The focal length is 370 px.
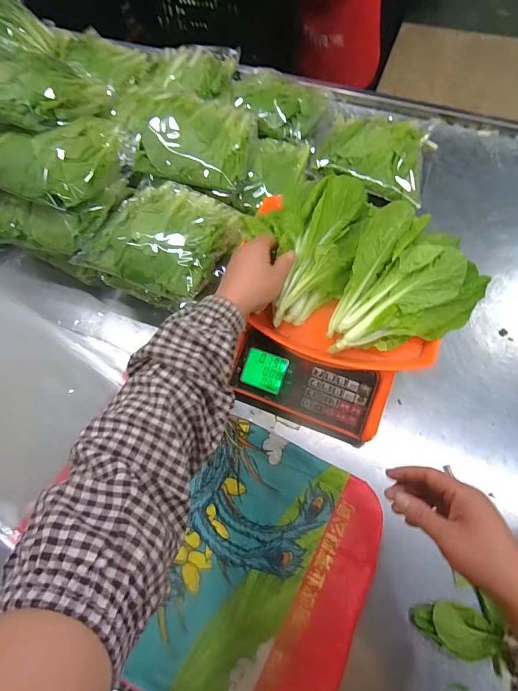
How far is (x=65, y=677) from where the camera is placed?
0.601 ft

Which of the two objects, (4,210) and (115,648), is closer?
(115,648)

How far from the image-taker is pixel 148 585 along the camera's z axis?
0.819ft

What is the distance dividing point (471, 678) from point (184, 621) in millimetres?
340

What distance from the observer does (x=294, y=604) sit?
461 millimetres

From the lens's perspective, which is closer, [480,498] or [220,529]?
[480,498]

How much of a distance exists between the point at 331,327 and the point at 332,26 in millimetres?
1209

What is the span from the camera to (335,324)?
45.8cm

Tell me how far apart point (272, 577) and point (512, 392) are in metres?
0.439

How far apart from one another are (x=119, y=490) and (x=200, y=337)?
14.5cm

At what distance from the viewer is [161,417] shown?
30.8 centimetres

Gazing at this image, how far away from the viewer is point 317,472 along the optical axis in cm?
52.1

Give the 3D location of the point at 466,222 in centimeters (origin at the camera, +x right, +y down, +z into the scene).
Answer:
(38.9, -23.1, 70.2)

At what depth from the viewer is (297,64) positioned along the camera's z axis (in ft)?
4.208

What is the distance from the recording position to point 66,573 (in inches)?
8.50

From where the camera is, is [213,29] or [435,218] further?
[213,29]

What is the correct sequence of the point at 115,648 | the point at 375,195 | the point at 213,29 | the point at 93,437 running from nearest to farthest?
the point at 115,648 → the point at 93,437 → the point at 375,195 → the point at 213,29

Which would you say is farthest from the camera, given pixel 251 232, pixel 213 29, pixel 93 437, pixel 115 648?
pixel 213 29

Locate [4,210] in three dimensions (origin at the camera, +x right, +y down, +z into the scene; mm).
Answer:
(-408, -217, 594)

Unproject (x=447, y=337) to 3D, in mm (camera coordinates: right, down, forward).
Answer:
(306, -13, 608)

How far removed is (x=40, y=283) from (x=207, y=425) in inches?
18.68

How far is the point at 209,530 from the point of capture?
50.1 cm

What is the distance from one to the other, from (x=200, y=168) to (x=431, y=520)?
1.938 ft
